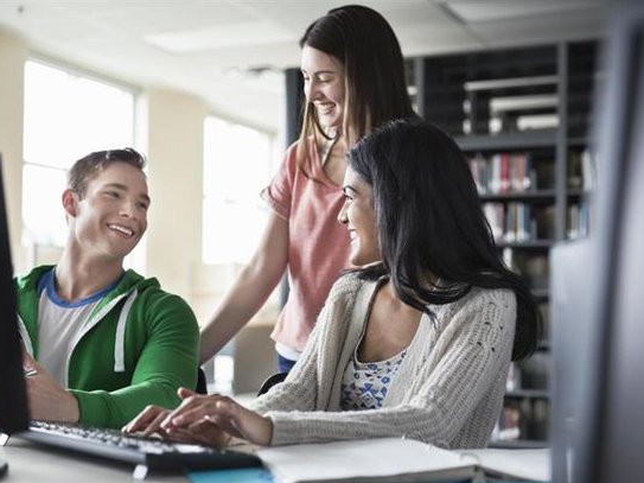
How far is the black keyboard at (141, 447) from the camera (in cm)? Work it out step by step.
Endpoints: (28, 429), (260, 466)
Physical span ≈ 23.8 cm
Apparent span = sqrt((260 - 28)^2 + (466 - 429)^2) = 235 px
Focal length ≈ 950 px
Depth = focal length * physical span / apparent span = 950 * 23.8 / 235 = 96.2 cm
